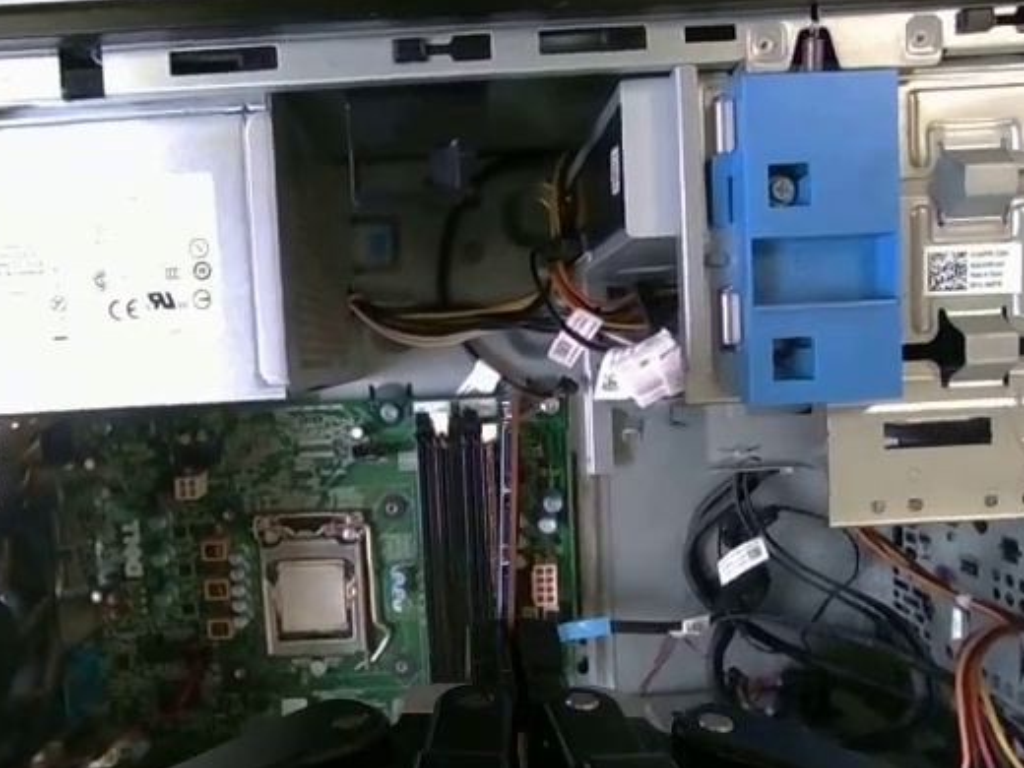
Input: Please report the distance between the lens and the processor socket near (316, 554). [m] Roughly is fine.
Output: 0.35 meters
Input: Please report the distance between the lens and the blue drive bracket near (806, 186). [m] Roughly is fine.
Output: 0.19 meters
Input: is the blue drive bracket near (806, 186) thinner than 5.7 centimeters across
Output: Yes
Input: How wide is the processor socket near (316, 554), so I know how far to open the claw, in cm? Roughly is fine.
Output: 5 centimeters
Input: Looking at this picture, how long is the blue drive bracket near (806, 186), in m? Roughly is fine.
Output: 0.08 meters
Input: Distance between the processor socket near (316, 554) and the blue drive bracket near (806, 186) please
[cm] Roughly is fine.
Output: 25 centimeters
